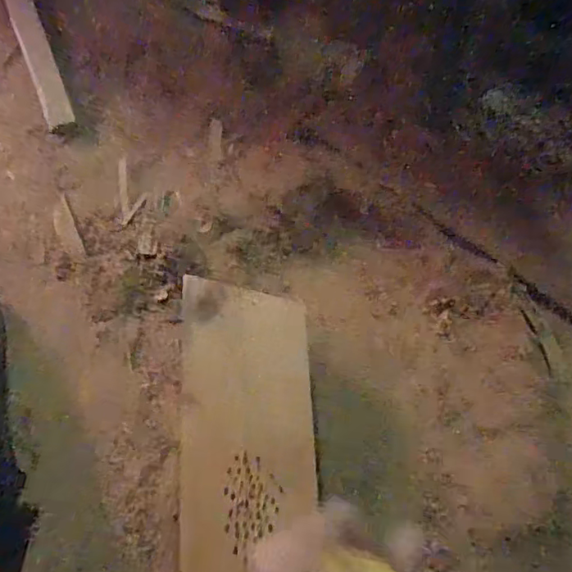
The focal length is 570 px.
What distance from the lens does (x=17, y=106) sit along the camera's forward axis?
0.794 m

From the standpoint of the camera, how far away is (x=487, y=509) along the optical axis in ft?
1.826

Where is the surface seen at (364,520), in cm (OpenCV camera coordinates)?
(7.9, 23.7, 57.1)

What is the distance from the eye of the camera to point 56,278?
2.184 ft

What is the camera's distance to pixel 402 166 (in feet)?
2.390

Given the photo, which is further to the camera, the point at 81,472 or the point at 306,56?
the point at 306,56

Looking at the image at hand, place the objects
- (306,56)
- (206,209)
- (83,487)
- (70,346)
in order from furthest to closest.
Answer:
(306,56)
(206,209)
(70,346)
(83,487)

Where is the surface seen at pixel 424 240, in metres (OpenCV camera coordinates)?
(0.174, -0.057, 0.708)

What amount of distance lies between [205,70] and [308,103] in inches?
6.71

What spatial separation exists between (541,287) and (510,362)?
0.097m

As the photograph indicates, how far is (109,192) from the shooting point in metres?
0.721

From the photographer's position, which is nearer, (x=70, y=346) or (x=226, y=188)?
(x=70, y=346)

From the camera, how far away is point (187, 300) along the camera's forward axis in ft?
1.890

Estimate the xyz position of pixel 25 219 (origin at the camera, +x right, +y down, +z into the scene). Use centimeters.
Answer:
(-32.8, -8.4, 71.3)

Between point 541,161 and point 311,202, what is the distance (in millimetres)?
277

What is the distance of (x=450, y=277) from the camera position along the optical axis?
27.06 inches

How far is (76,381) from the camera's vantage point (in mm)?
611

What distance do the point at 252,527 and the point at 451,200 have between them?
0.449 metres

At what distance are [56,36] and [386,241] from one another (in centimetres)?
57.0

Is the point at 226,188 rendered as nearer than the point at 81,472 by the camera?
No

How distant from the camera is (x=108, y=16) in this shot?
2.820 feet

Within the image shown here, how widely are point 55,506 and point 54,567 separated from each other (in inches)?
2.13

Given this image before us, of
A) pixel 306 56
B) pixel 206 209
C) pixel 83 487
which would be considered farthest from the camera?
pixel 306 56
